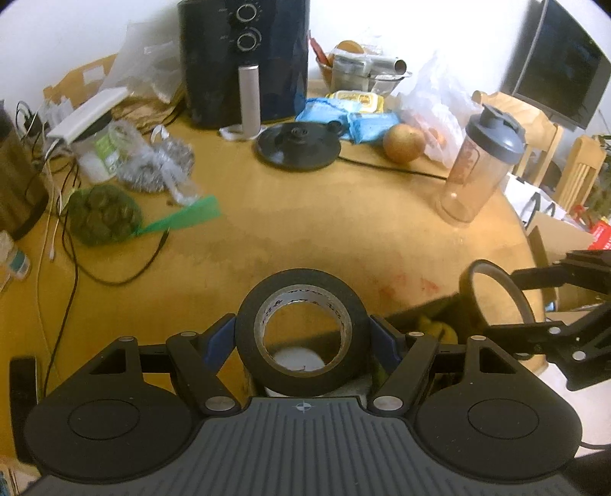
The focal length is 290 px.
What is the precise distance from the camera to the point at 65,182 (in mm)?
402

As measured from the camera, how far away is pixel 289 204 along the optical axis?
0.380 m

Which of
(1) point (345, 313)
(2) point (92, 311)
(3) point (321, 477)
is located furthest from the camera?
(2) point (92, 311)

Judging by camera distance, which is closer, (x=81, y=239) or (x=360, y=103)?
(x=81, y=239)

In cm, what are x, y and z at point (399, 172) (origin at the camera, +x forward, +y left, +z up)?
(43.4, -15.4, 13.7)

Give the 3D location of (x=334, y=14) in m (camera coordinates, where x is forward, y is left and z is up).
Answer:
(0.480, -0.070, 0.558)

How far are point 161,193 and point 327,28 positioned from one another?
52.1 cm

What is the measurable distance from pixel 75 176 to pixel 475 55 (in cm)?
104.6

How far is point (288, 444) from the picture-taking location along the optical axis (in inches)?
1.92

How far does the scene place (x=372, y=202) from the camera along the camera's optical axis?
15.38 inches

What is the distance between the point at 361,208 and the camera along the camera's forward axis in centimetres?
38.2

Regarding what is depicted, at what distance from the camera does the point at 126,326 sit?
268 millimetres

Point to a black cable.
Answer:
(116, 283)

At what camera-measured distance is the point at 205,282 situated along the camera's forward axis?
0.307 metres

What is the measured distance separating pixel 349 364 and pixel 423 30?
785mm

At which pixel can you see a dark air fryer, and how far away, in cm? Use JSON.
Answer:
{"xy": [260, 57], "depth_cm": 37.1}

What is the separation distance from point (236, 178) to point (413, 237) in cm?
26.6

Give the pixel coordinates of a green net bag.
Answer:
(101, 216)

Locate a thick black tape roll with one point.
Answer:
(302, 305)

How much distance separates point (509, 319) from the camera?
0.295 meters

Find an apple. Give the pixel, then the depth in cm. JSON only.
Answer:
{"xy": [405, 143], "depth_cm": 40.6}

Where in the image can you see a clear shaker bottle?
[477,168]

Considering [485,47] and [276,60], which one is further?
[485,47]
